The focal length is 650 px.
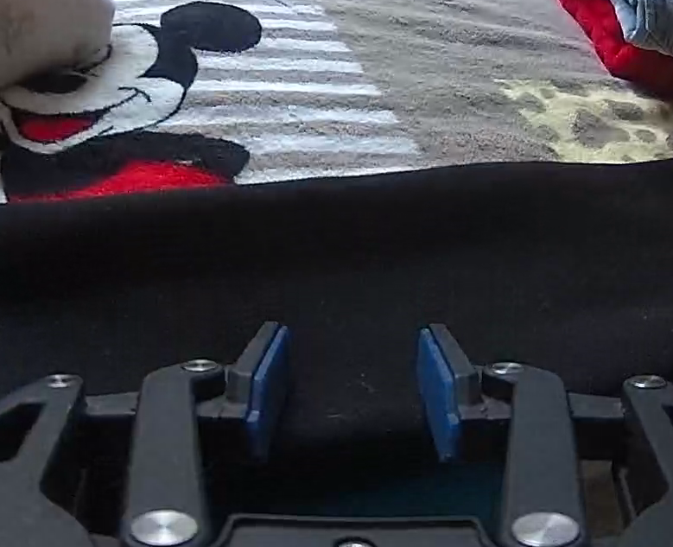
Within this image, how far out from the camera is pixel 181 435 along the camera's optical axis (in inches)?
3.27

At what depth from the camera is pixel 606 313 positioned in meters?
0.19

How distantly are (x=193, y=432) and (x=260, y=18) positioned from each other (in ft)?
1.02

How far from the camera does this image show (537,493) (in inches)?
2.74

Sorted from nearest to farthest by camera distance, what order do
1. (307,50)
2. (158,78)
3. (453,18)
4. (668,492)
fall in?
(668,492)
(158,78)
(307,50)
(453,18)

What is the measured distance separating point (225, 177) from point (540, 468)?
0.18 metres

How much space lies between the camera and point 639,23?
365mm

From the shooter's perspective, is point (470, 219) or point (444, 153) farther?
point (444, 153)

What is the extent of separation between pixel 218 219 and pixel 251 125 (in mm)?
98

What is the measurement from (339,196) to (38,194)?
107mm

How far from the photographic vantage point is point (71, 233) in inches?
6.39

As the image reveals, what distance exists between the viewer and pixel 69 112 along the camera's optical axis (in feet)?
0.81

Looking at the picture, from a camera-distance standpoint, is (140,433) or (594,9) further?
(594,9)

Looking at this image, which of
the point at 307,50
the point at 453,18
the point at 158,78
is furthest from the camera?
the point at 453,18

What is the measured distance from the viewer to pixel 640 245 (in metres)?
0.22

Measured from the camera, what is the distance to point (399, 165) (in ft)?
0.88

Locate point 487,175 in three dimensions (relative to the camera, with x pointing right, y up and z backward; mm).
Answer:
(52, 33, -216)

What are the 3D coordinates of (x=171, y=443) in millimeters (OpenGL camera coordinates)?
(-22, -23, -81)

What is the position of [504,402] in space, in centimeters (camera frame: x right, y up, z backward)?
(2.7, -2.2, -10.3)

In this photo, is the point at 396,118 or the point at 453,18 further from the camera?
the point at 453,18

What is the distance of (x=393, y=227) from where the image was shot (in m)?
0.20

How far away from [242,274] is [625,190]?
0.16 metres

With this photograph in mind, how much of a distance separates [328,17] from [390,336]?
257 millimetres
